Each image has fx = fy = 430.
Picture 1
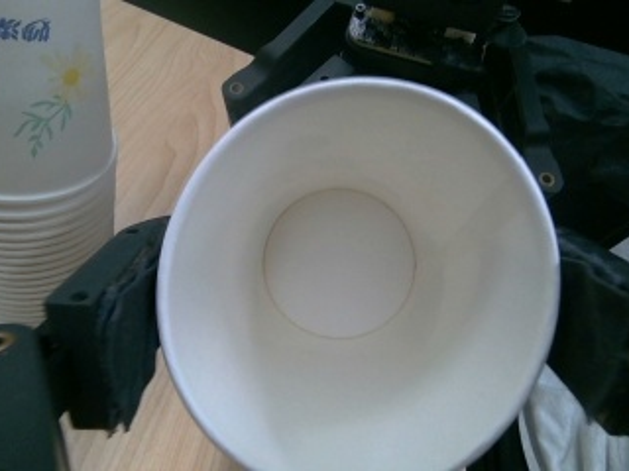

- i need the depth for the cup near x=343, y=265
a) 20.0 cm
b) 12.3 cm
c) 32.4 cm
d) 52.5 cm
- b
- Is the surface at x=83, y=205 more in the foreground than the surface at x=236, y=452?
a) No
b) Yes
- a
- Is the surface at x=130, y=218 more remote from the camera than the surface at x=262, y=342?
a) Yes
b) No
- a
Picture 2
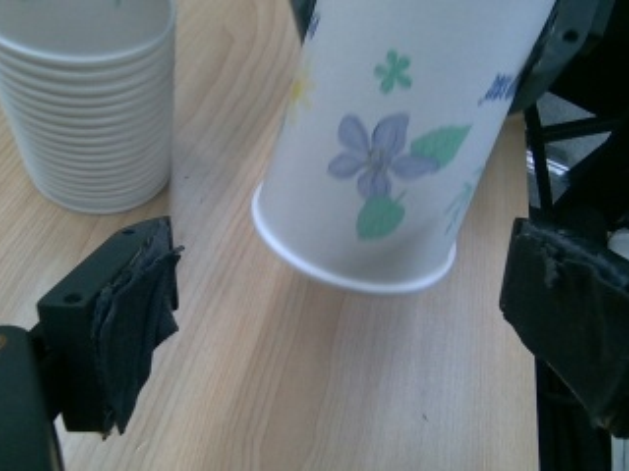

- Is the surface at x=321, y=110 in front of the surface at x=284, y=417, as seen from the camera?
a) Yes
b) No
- a
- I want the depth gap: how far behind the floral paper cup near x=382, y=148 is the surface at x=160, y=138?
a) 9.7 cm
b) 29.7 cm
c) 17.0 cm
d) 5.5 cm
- a
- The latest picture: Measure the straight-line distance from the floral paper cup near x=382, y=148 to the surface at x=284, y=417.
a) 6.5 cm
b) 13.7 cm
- b
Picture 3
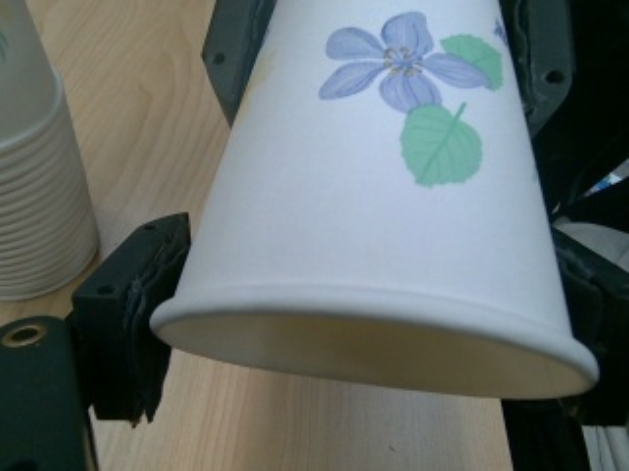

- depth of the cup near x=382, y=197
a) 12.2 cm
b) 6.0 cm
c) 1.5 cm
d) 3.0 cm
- b
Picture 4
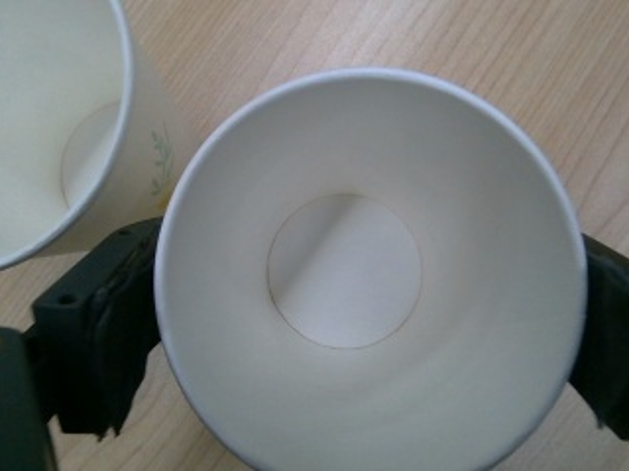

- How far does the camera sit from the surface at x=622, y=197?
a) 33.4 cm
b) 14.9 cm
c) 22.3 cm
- b
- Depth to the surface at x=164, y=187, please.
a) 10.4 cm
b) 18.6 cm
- a
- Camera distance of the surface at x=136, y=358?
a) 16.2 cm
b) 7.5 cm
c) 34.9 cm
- b
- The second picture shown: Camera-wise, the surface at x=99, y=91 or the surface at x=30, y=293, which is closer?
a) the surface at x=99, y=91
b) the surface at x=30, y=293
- a
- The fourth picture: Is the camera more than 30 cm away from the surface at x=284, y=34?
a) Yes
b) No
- b
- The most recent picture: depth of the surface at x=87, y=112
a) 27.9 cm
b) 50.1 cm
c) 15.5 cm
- c
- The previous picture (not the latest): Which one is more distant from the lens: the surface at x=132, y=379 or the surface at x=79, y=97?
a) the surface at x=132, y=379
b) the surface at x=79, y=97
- b
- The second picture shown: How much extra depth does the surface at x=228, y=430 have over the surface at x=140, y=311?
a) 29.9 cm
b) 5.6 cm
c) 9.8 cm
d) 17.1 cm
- c
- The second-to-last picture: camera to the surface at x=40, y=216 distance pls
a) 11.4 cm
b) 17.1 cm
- b
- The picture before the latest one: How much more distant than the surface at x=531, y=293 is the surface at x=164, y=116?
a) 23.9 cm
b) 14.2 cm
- a
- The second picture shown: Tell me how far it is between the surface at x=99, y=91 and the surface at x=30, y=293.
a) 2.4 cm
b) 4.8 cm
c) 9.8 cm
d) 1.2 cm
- c
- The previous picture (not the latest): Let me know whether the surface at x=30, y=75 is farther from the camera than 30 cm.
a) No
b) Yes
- a
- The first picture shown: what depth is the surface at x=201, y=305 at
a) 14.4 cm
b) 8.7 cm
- b
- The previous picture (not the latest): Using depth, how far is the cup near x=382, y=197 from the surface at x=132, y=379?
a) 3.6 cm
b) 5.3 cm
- b
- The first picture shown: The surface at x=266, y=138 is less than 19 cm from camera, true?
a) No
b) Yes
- b
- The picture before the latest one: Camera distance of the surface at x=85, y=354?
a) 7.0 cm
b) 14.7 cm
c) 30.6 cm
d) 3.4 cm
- a
